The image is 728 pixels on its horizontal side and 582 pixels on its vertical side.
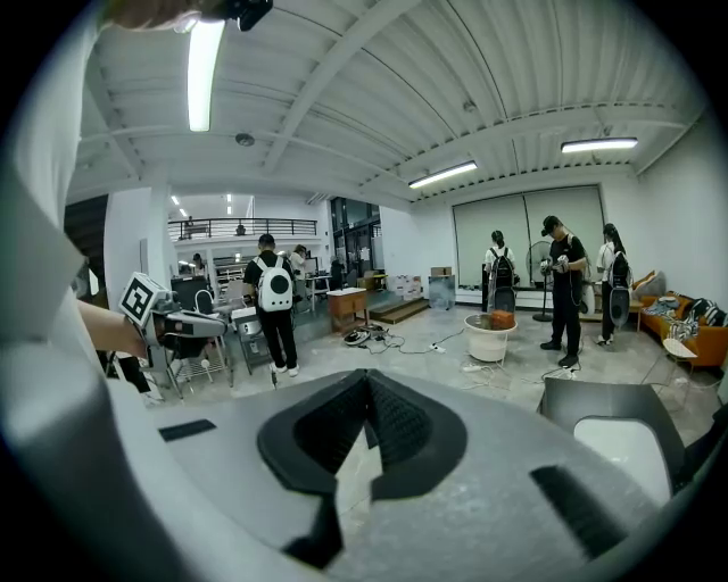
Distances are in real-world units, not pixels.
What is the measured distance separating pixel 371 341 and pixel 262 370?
1.65 metres

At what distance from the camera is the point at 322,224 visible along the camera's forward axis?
8423mm

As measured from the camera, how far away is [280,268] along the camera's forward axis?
163.2 centimetres

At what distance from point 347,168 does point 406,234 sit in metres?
2.92

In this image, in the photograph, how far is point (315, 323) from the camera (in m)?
2.98

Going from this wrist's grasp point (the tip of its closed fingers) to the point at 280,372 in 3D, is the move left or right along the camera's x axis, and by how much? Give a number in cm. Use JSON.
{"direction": "left", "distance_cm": 107.1}

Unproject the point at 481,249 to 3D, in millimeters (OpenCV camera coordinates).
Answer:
(2790, -864, 3679)

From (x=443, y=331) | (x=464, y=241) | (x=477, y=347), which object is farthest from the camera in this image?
(x=464, y=241)

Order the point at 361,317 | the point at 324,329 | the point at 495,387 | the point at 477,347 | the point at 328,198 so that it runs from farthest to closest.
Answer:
1. the point at 328,198
2. the point at 361,317
3. the point at 324,329
4. the point at 477,347
5. the point at 495,387

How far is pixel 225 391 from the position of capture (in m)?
1.43

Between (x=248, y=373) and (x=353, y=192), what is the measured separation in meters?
3.61

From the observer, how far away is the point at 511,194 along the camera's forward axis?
9.515 feet

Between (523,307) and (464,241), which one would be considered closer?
(523,307)

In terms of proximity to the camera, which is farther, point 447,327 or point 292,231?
point 292,231

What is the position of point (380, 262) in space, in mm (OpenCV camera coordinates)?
(520, -881, 6495)

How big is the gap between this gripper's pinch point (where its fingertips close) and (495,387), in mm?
1906

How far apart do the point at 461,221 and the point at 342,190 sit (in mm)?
3018

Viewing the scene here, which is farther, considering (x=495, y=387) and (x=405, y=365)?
(x=405, y=365)

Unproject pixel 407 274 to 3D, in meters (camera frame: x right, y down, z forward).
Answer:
(1.281, -0.330, 5.280)

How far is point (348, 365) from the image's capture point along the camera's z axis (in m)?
2.03

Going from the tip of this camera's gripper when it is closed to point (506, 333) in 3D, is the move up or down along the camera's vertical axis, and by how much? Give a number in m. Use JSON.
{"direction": "down", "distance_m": 0.451}

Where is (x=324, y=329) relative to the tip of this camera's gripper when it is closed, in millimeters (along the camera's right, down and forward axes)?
(-779, 771, 2987)

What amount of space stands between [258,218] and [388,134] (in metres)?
7.62

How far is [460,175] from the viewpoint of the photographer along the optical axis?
2949mm

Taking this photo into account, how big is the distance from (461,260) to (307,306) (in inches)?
156.88

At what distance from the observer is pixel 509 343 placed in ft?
6.30

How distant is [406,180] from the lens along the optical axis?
3.08m
